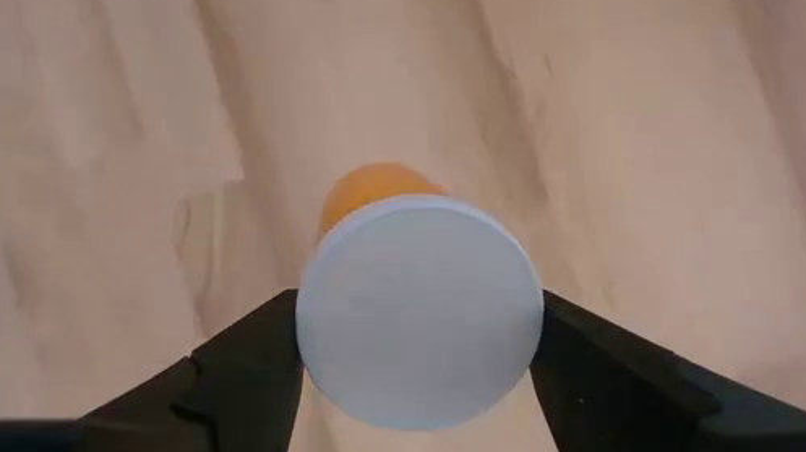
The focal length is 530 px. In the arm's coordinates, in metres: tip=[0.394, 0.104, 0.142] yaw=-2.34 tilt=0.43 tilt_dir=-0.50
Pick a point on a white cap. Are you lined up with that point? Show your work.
White cap: at (420, 313)
Where the gripper would land: (421, 305)
Gap right in the image ≈ 0.000 m
Gap up in the image ≈ 0.001 m
Image right, in the arm's axes = (cos(yaw), sin(yaw)) = (cos(-2.34), sin(-2.34)) = (-0.696, -0.718)
Image up, in the arm's axes = (-sin(yaw), cos(yaw)) = (0.718, -0.696)
Move = gap right × image right + gap up × image up = 0.000 × (-0.696, -0.718) + 0.001 × (0.718, -0.696) = (0.001, -0.001) m
Target = tip + move = (0.394, 0.104) + (0.001, -0.001) = (0.395, 0.103) m
Distance to move = √(0.001² + (-0.001)²) = 0.001 m
Lined up (within 0.02 m)? 0.001 < 0.02, so yes
